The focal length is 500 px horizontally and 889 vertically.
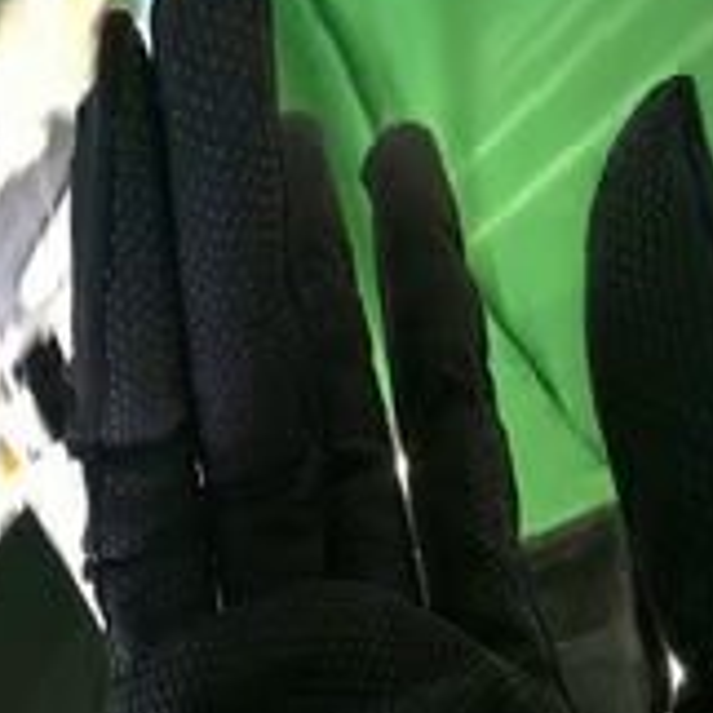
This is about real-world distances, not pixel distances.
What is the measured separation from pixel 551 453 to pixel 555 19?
0.635 meters

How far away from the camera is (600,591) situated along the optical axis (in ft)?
7.038

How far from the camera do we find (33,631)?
78.4 cm

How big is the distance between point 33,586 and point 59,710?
12.7 cm

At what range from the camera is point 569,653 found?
2.097 metres

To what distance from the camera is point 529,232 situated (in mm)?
1257

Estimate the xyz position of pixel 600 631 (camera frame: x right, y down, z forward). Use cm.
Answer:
(97.4, 62.1, 205.6)

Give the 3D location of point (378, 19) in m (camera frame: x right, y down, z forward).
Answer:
(0.052, -0.465, 1.231)

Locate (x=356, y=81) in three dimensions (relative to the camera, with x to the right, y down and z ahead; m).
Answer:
(-0.002, -0.396, 1.286)

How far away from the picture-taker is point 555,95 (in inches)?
45.56

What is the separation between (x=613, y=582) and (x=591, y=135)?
4.462ft

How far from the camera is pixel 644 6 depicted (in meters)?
1.069

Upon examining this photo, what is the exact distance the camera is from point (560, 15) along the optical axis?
3.649 feet

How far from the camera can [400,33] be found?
122.2cm

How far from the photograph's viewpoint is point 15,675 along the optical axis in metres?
0.742
